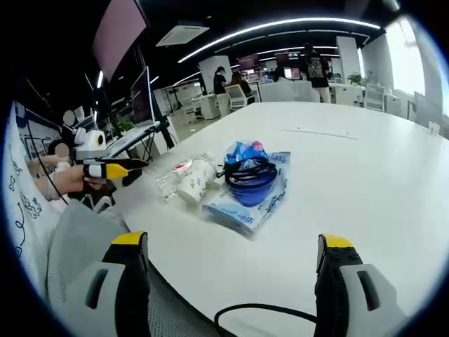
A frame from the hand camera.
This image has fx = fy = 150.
1. Looking at the white paper cup at (200, 175), how wide is it? Report lengths in mm.
50 millimeters
2. From where this photo was taken, how far away is the white paper cup at (200, 175)? Report lengths in mm.
287 millimeters
3. Can you estimate how long the white paper cup at (200, 175) is? Report lengths in mm.
96 millimeters
